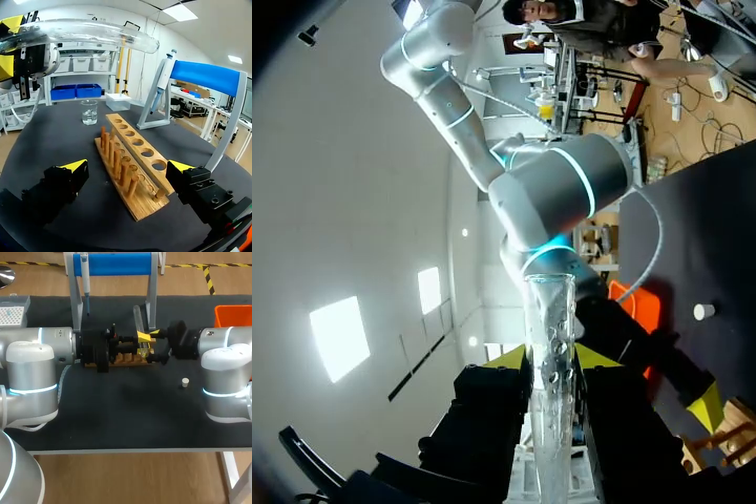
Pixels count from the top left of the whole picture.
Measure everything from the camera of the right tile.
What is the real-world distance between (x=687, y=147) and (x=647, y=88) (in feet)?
3.035

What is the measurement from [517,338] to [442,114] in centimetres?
568.1

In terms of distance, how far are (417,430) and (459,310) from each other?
2.415 meters

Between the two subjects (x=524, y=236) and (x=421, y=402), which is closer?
(x=524, y=236)

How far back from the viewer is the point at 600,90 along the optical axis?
2.860 metres

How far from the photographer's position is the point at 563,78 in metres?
2.529

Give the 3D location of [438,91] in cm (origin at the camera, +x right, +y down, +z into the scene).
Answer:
(-15.7, -33.2, 36.6)

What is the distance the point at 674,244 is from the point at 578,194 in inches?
9.23

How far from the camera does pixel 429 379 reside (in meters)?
2.749

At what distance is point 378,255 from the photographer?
2.104m

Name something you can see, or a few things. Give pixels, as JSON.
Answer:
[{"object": "tube", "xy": [554, 421]}]

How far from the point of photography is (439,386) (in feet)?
9.758

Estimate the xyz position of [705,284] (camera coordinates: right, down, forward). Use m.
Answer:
(0.278, 0.043, 0.217)

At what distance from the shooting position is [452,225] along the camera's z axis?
3.975 m

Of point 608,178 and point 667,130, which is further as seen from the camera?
point 667,130

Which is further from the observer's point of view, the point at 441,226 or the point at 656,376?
the point at 441,226

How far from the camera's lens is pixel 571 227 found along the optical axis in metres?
0.253

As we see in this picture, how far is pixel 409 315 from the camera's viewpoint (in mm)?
2594
